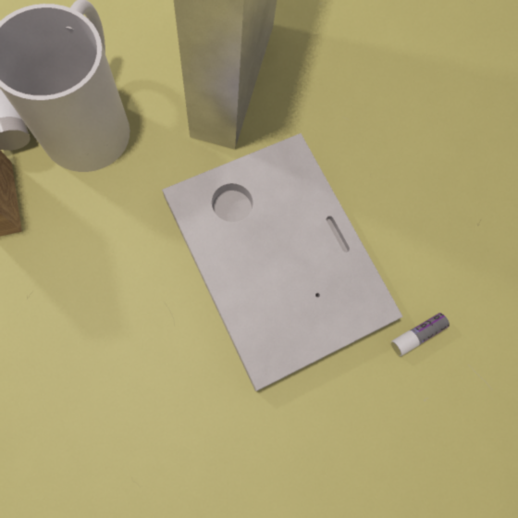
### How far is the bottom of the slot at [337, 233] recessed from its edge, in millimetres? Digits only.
8

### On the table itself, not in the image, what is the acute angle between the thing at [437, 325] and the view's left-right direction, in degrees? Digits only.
29

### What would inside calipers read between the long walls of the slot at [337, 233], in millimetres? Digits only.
7

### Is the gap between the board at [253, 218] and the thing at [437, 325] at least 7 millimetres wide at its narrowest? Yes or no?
yes

